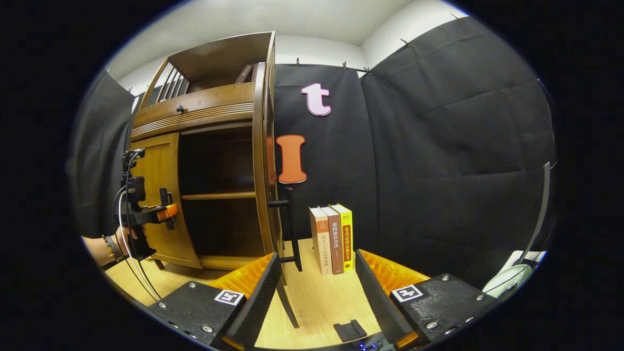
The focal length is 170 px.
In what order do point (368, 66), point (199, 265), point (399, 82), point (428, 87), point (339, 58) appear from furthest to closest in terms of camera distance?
point (339, 58)
point (368, 66)
point (399, 82)
point (428, 87)
point (199, 265)

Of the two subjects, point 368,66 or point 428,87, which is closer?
point 428,87

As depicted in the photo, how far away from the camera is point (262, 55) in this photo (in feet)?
2.087

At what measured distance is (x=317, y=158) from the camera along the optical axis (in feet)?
3.439

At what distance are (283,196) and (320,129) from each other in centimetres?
54.0

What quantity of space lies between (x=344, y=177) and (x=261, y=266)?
38.46 inches

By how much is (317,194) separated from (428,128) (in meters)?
0.791

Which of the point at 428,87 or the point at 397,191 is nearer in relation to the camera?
the point at 428,87

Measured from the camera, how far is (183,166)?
1.510 feet

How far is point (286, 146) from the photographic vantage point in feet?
3.337

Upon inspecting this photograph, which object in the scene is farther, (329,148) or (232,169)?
(329,148)

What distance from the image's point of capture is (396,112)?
911 millimetres

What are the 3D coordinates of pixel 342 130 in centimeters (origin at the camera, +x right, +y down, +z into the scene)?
(19.9, -33.5, 107.0)

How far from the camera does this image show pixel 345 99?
108.8cm

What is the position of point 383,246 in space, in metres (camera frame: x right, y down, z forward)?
(0.496, 0.560, 1.000)

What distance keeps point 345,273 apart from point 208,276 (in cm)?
54.3

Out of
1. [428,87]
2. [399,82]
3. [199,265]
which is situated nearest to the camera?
[199,265]

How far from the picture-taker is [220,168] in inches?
28.76

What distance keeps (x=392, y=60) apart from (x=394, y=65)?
6.5 cm

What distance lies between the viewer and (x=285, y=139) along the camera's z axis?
1015mm

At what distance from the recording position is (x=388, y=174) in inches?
39.60

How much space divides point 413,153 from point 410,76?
1.808ft

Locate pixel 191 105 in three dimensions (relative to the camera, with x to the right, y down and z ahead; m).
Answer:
(-0.402, -0.261, 0.406)
